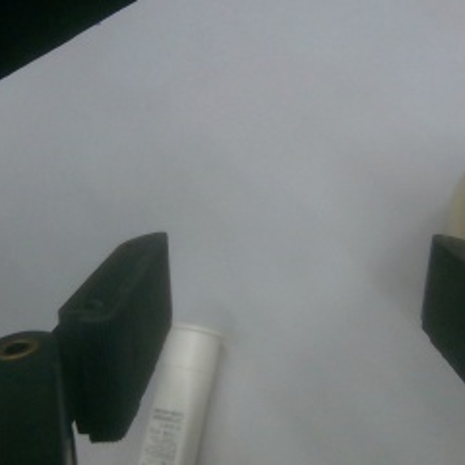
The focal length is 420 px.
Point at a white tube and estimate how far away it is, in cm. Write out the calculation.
Location: (188, 353)
Edge pixels: (155, 392), (206, 403)
Span in pixels = sqrt((206 - 155)^2 + (403 - 392)^2) = 52 px
True span ≈ 2.2 cm
Depth = focal length * true span / span in pixels = 420 * 2.2 / 52 = 17.8 cm
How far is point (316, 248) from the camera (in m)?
0.220
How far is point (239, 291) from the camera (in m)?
0.215
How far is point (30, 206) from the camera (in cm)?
26.2
